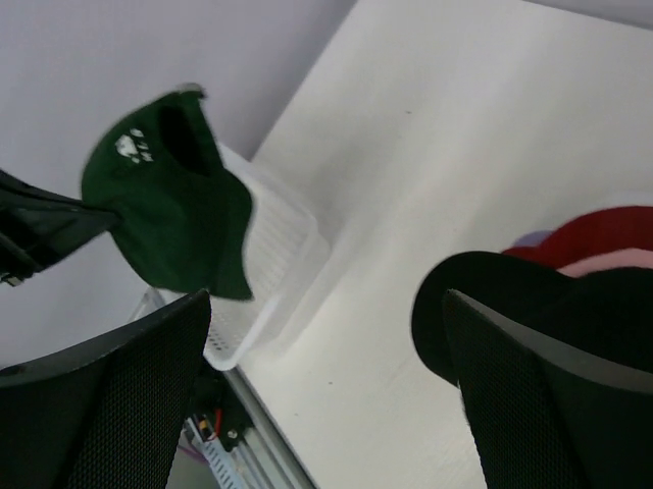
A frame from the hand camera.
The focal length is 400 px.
How distant is the red cap at (591, 233) from the gripper fingertips?
20.7 centimetres
I need to center on the pink cap at (612, 263). Shift left or right?
Right
what's the forward distance to the pink cap at (612, 263) from the fingertips along the approach axis
5.3 centimetres
